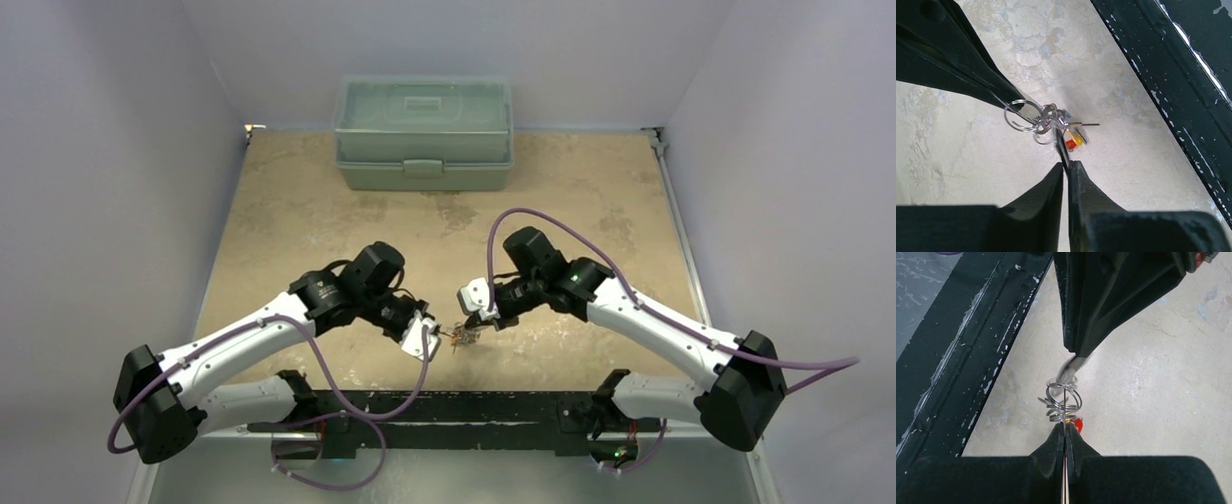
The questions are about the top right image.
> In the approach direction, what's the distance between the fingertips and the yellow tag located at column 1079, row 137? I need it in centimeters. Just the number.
10.5
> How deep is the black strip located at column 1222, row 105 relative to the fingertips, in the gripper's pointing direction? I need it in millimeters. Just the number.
96
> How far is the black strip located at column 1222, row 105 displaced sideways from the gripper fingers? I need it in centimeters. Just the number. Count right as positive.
16.0
